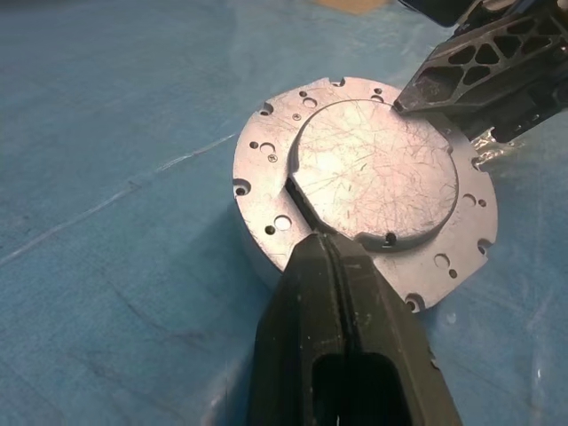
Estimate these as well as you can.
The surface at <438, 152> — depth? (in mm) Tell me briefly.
The depth of the surface at <438, 152> is 129 mm.
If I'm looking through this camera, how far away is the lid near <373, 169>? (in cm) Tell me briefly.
Relative to the camera, the lid near <373, 169> sits at a depth of 12.0 cm.
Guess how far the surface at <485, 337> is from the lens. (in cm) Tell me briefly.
The depth of the surface at <485, 337> is 13.2 cm.
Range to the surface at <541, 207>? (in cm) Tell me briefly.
The surface at <541, 207> appears at a camera distance of 19.3 cm.
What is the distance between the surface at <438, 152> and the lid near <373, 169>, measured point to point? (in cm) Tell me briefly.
From the surface at <438, 152> to the lid near <373, 169> it is 3.0 cm.
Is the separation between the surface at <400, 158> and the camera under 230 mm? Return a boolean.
true
